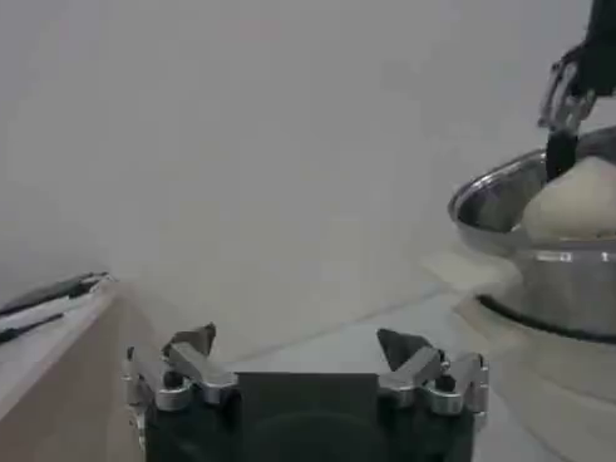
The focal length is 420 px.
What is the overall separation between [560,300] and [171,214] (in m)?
0.536

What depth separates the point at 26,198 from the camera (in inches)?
24.35

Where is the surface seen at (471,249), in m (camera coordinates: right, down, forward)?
(0.135, 0.015, 0.354)

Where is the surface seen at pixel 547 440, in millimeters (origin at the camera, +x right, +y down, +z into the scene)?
(209, 183, 377)

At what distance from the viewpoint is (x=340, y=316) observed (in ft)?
2.375

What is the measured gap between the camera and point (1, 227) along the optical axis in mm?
623

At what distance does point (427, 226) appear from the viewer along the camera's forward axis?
707mm

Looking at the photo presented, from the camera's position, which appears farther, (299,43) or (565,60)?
(299,43)

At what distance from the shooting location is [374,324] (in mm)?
693

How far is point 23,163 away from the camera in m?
0.606

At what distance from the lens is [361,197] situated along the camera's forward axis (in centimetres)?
68.3

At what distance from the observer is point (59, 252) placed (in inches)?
25.30

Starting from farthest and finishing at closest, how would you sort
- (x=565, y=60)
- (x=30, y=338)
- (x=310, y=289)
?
(x=310, y=289) → (x=30, y=338) → (x=565, y=60)

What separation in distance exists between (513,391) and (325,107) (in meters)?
0.451

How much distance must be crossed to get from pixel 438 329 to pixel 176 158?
473 millimetres

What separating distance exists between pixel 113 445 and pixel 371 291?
1.767ft

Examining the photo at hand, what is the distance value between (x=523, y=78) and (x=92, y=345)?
2.666 ft

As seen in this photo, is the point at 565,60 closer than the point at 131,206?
Yes

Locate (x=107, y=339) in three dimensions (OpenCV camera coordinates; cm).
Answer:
(-34.2, 18.5, 67.8)

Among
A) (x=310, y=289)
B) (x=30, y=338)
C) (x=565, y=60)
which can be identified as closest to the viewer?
(x=565, y=60)

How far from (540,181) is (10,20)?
0.733 metres

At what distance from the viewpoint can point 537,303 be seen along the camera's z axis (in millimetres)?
306
